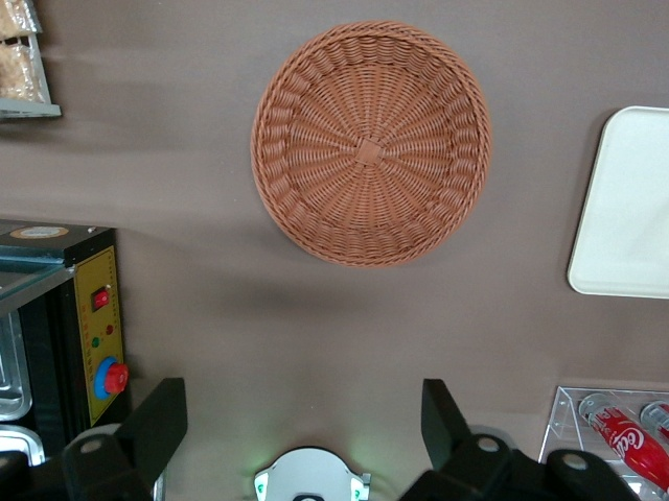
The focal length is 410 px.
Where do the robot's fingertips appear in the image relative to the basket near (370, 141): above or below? Below
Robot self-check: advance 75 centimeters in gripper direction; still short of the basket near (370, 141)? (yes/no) No
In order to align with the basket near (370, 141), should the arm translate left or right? right
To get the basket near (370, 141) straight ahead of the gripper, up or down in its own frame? Up
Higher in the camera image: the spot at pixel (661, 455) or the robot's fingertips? The robot's fingertips
